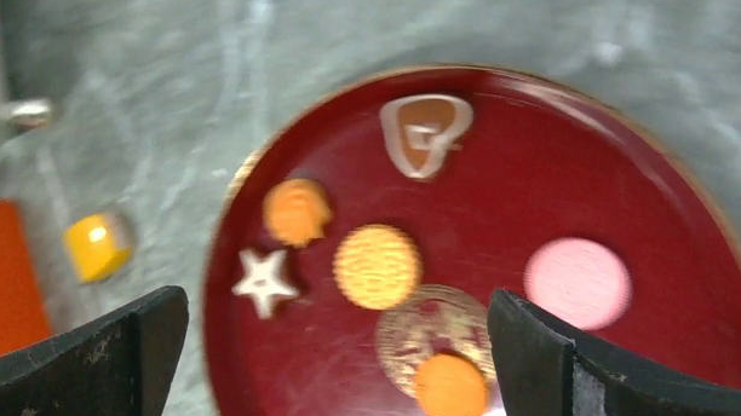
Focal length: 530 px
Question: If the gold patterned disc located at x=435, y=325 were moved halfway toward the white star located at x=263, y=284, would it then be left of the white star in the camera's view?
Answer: No

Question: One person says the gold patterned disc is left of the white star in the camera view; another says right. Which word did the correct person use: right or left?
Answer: Right

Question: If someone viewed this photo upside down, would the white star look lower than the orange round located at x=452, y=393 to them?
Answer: Yes

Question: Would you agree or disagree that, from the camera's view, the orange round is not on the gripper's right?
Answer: Disagree

